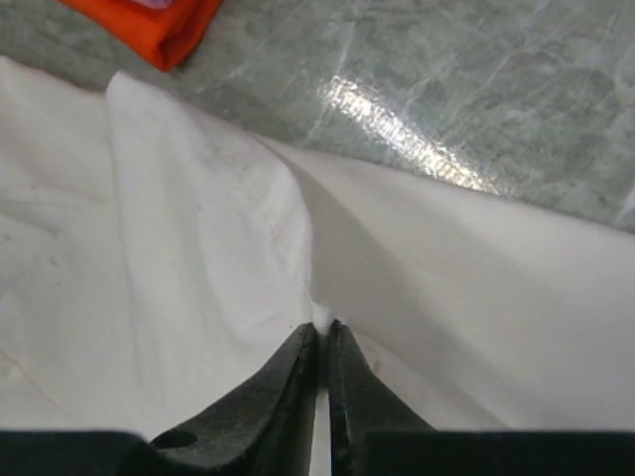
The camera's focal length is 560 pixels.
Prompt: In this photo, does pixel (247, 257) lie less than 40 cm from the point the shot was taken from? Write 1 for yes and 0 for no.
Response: 1

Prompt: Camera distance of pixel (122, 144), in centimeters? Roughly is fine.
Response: 23 cm.

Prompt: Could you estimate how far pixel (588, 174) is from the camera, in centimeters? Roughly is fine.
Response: 20 cm.

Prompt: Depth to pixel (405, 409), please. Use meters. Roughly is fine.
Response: 0.09 m.

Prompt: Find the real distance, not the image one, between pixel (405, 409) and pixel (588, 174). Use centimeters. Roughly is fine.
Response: 15 cm.

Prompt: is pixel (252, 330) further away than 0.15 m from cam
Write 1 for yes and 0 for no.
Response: 1

